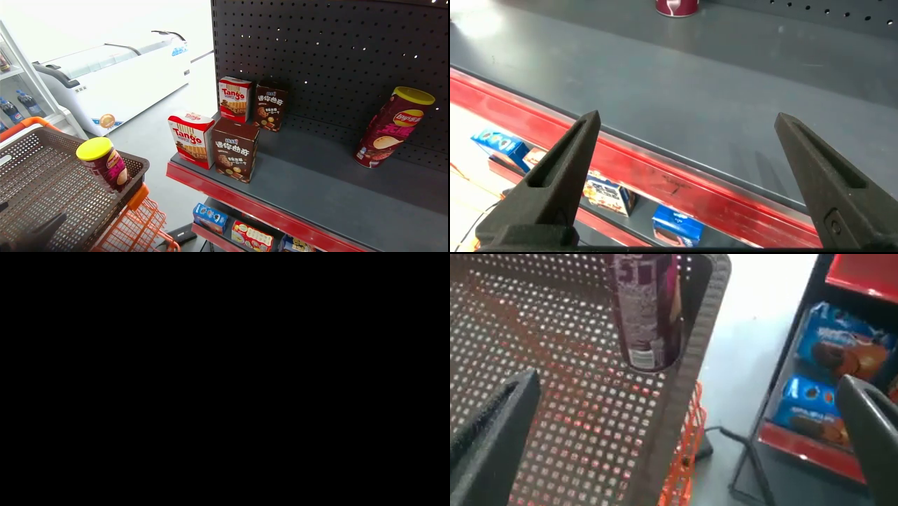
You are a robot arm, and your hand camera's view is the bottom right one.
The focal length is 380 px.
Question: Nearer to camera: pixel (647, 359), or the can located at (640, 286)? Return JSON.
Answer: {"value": "can located at (640, 286)"}

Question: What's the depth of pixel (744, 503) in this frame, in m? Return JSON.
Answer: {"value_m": 1.106}

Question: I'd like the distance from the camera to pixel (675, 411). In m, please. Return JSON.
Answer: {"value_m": 0.307}

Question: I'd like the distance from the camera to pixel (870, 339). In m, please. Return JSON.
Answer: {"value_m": 0.651}

